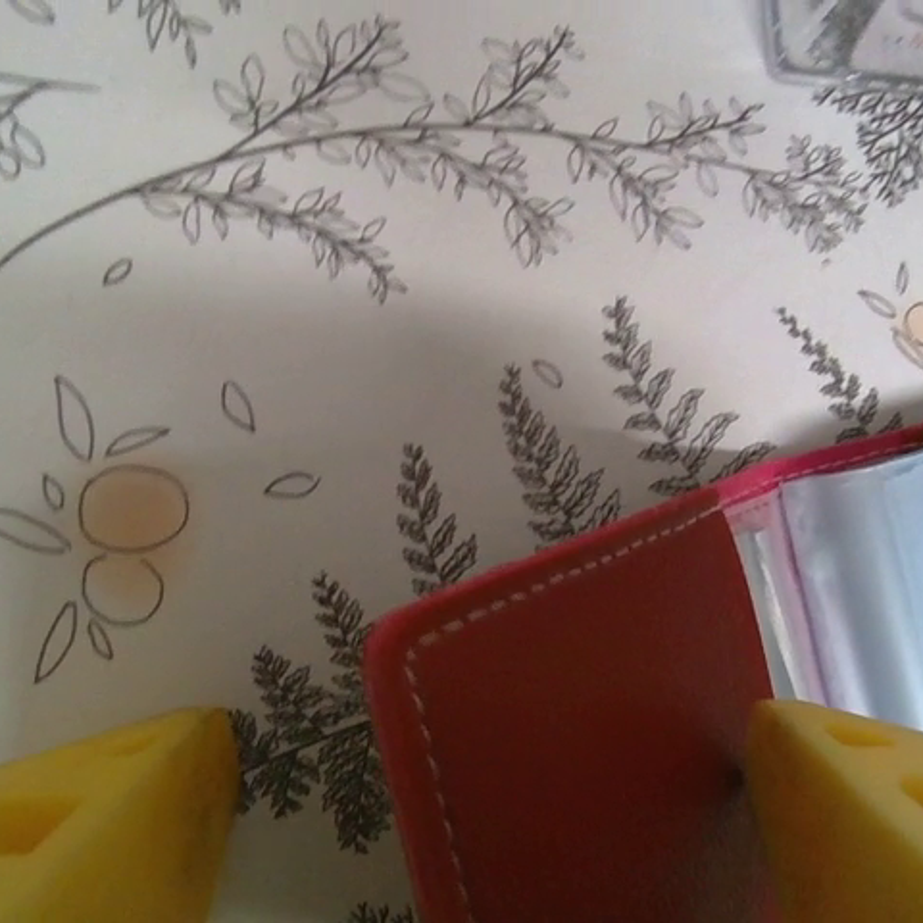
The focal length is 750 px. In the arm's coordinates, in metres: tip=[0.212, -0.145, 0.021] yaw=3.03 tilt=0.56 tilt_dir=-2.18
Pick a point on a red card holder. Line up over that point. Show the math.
Red card holder: pixel (562, 700)
Going straight down, the gripper lands at: (492, 736)
Gap right in the picture ~ 0.003 m
Gap up in the picture ~ 0.008 m
Picture right, in the arm's axes = (cos(yaw), sin(yaw)) = (cos(3.03), sin(3.03)) = (-0.994, 0.111)
Picture up, in the arm's axes = (-sin(yaw), cos(yaw)) = (-0.111, -0.994)
Move = gap right * picture right + gap up * picture up = 0.003 * (-0.994, 0.111) + 0.008 * (-0.111, -0.994) = (-0.004, -0.008) m
Goal = tip + move = (0.212, -0.145) + (-0.004, -0.008) = (0.208, -0.153) m
Length of the move = sqrt((-0.004)**2 + (-0.008)**2) = 0.009 m
Lined up before the move (within 0.02 m)? 0.009 < 0.02, so yes
